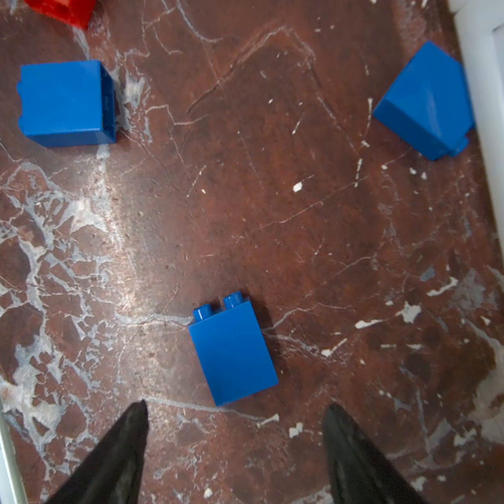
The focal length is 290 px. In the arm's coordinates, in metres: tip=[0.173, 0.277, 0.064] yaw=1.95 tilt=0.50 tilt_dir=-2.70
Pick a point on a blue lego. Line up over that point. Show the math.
Blue lego: pixel (233, 349)
Going straight down, the gripper lands at: (230, 371)
Offset right in the image ≈ 0.001 m
Offset up in the image ≈ 0.010 m
Image right, in the arm's axes = (cos(yaw), sin(yaw)) = (cos(1.95), sin(1.95)) = (-0.370, 0.929)
Image up, in the arm's axes = (-sin(yaw), cos(yaw)) = (-0.929, -0.370)
Move = offset right × image right + offset up × image up = 0.001 × (-0.370, 0.929) + 0.010 × (-0.929, -0.370) = (-0.010, -0.003) m
Target = tip + move = (0.173, 0.277) + (-0.010, -0.003) = (0.163, 0.274) m
Distance to move = √((-0.010)² + (-0.003)²) = 0.010 m
Lined up already (within 0.02 m)? 0.010 < 0.02, so yes
